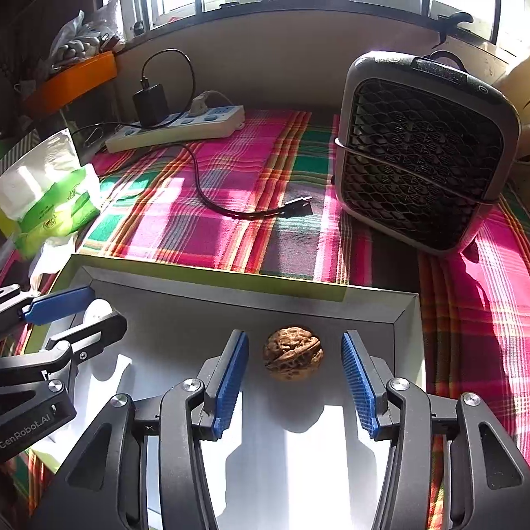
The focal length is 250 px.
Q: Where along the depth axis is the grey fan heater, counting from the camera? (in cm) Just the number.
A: 11.5
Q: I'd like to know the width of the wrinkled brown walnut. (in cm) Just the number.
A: 2.9
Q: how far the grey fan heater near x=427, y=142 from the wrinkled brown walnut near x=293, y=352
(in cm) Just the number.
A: 13.6
